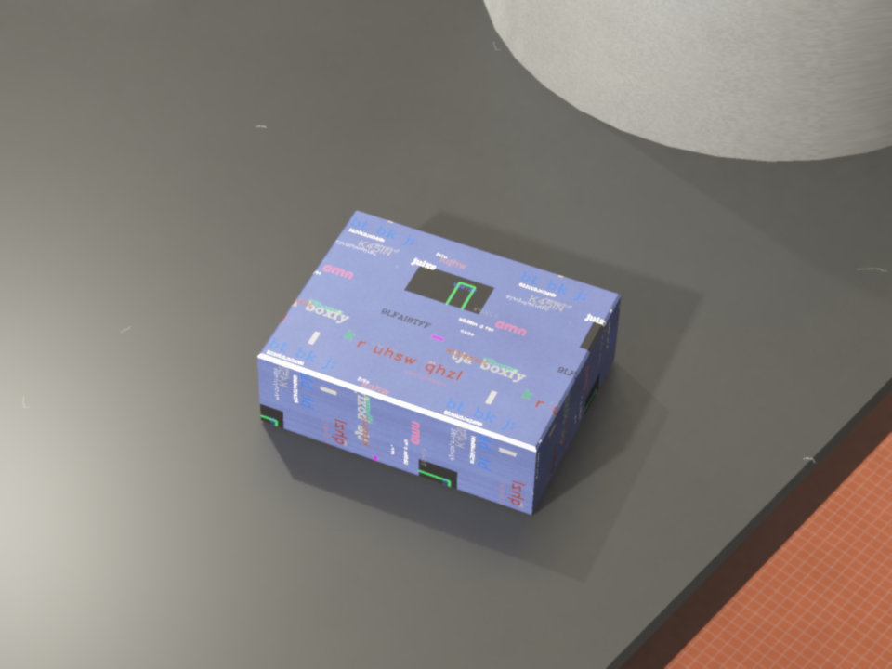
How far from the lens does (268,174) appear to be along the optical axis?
0.776 meters

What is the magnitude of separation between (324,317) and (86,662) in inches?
4.83

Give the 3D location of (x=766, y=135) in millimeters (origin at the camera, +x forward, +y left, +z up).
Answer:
(777, -105, 65)

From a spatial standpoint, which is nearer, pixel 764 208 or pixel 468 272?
pixel 468 272

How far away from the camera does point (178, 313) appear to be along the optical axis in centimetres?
73.2

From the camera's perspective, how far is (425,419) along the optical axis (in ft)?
2.196

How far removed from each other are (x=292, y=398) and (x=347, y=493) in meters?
0.032

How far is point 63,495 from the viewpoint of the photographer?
2.235 ft

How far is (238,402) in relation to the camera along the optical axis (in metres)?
0.707

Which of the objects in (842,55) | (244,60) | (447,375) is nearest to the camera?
(447,375)

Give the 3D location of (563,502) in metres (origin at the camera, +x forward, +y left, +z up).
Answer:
(0.684, -0.034, -0.048)

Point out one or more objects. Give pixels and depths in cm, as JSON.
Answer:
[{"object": "box", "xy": [439, 360], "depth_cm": 68.1}]

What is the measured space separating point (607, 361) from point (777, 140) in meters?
0.115

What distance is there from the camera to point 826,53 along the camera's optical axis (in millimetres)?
752

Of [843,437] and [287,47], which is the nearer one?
[843,437]

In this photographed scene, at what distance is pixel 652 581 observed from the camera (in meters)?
0.665

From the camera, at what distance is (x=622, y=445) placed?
2.293ft

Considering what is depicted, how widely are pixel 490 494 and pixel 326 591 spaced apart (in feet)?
0.185
